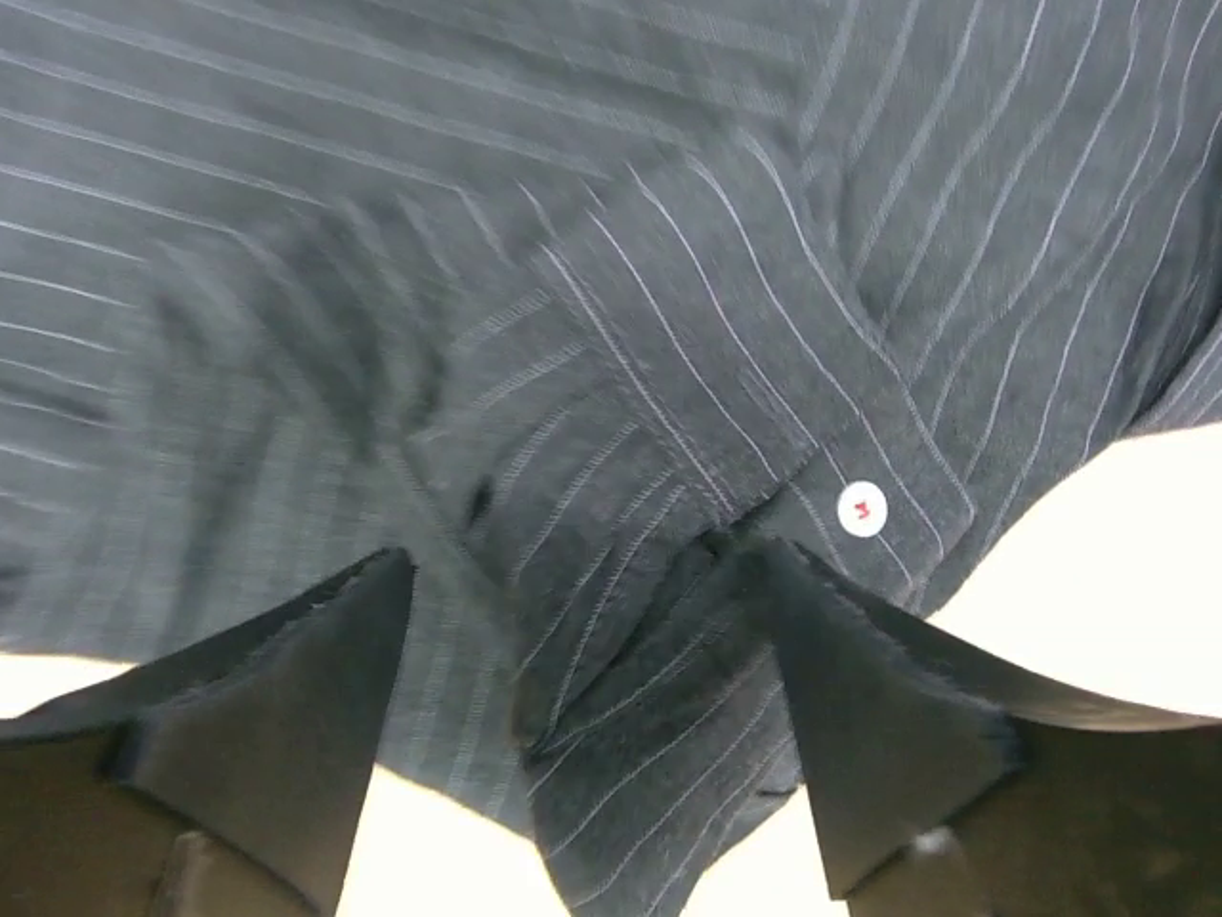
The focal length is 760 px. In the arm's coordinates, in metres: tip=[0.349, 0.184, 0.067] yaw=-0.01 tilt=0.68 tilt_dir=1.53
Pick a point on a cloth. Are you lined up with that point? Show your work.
Cloth: at (537, 295)
Where the gripper would land if lowered vertically: (589, 530)
Error right in the image: about -0.010 m
Error up in the image: about 0.052 m
Image right, in the arm's axes = (cos(yaw), sin(yaw)) = (cos(-0.01), sin(-0.01)) = (1.000, -0.010)
Image up, in the arm's axes = (-sin(yaw), cos(yaw)) = (0.010, 1.000)
Move = error right * image right + error up * image up = -0.010 * (1.000, -0.010) + 0.052 * (0.010, 1.000) = (-0.009, 0.052) m
Goal = tip + move = (0.349, 0.184) + (-0.009, 0.052) = (0.340, 0.236) m
Distance to move = sqrt((-0.009)^2 + 0.052^2) = 0.053 m
Lined up (within 0.02 m)? 0.053 >= 0.02, so no
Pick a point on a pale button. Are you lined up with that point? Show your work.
Pale button: at (863, 505)
Where the gripper would land if lowered vertically: (589, 530)
Error right in the image: about 0.063 m
Error up in the image: about 0.005 m
Image right, in the arm's axes = (cos(yaw), sin(yaw)) = (cos(-0.01), sin(-0.01)) = (1.000, -0.010)
Image up, in the arm's axes = (-sin(yaw), cos(yaw)) = (0.010, 1.000)
Move = error right * image right + error up * image up = 0.063 * (1.000, -0.010) + 0.005 * (0.010, 1.000) = (0.063, 0.004) m
Goal = tip + move = (0.349, 0.184) + (0.063, 0.004) = (0.412, 0.188) m
Distance to move = sqrt(0.063^2 + 0.004^2) = 0.063 m
Lined up (within 0.02 m)? 0.063 >= 0.02, so no
